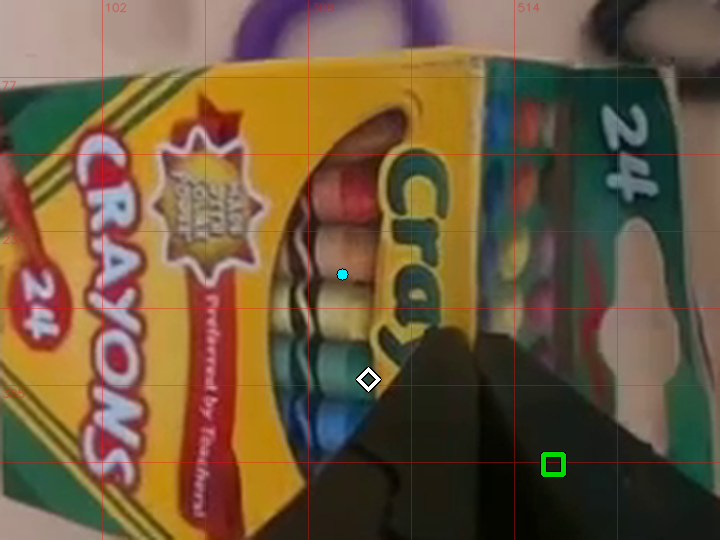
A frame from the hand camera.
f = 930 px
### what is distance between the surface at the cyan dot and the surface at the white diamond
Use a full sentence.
A string stretched from the surface at the cyan dot to the surface at the white diamond would measure 1.4 cm.

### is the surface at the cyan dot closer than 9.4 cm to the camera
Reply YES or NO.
NO

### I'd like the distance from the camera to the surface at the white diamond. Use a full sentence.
The scene depth at the surface at the white diamond is 11.9 cm.

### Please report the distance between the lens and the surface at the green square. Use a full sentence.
Along the camera's viewing axis, the surface at the green square is 7.2 cm out.

